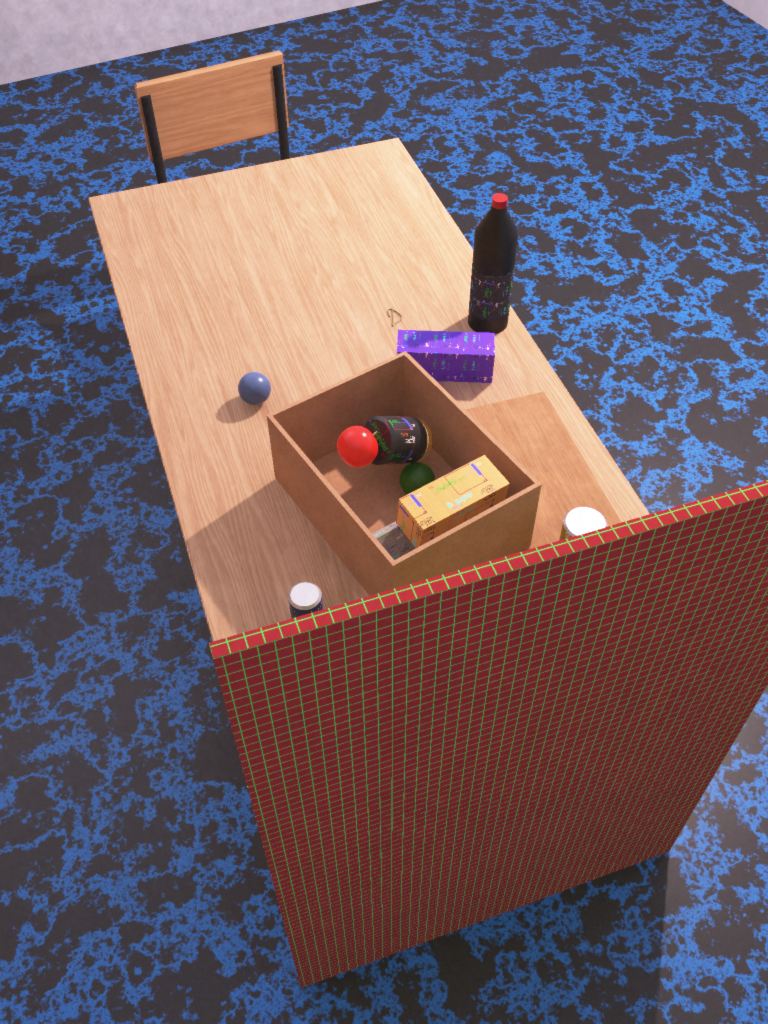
Operator: Is it the surface at (759,658) or the bottle @ (493,269) that's closer to the camera?
A: the bottle @ (493,269)
B: the surface at (759,658)
Robot: B: the surface at (759,658)
Operator: Is it the box @ (450,501) or the ball @ (254,388) that's closer to the camera?
A: the ball
B: the box
Robot: B: the box
Operator: Is it the surface at (395,395) or the surface at (187,106) that's closer to the camera?
A: the surface at (395,395)
B: the surface at (187,106)
Robot: A: the surface at (395,395)
Operator: Is it the surface at (299,819) or the surface at (315,487) that's closer to the camera?
A: the surface at (315,487)
B: the surface at (299,819)
Robot: B: the surface at (299,819)
Operator: Is it the surface at (482,329) or the jar @ (399,439) that's closer to the camera?
A: the surface at (482,329)
B: the jar @ (399,439)
Robot: B: the jar @ (399,439)
Operator: Can you tell how far the surface at (278,415) is from the camera?
A: 5.8ft
B: 3.8ft
C: 9.0ft
Robot: A: 5.8ft
Operator: Length of the straight line joining the jar @ (399,439) and the ball @ (254,388)?
A: 1.2ft
B: 2.3ft
Robot: A: 1.2ft
